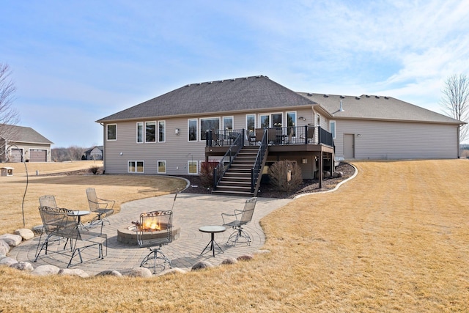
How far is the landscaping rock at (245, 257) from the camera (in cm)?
479.3
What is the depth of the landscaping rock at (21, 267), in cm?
433.6
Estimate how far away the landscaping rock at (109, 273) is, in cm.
409.8
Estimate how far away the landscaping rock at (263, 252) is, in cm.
512.3
